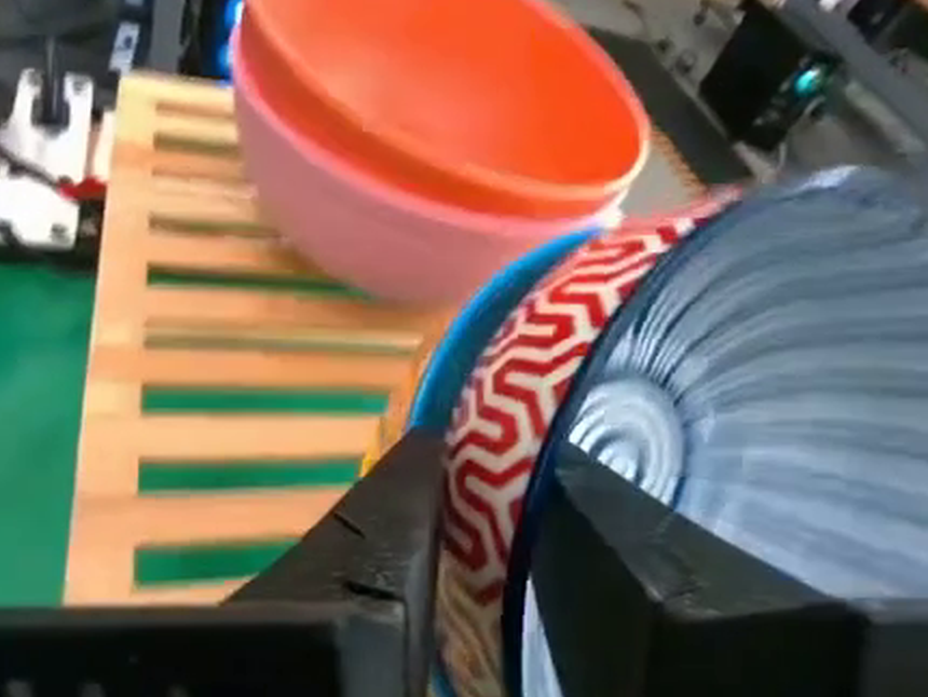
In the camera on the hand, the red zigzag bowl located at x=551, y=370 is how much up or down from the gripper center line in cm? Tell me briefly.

Roughly 2.0 cm up.

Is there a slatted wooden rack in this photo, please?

Yes, there is a slatted wooden rack in the photo.

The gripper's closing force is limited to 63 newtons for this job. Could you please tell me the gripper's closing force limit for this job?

63 newtons

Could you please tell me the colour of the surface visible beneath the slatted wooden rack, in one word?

Green

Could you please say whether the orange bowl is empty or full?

The orange bowl looks empty.

